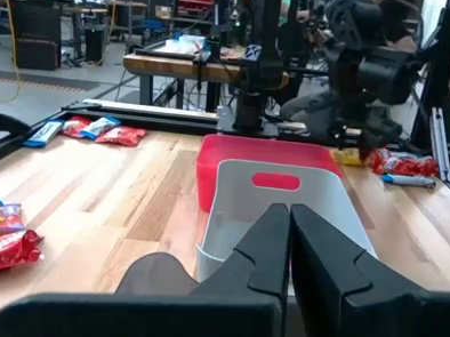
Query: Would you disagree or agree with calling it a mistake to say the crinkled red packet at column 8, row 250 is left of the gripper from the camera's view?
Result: Disagree
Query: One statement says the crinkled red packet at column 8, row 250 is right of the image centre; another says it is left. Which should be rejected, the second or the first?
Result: The first
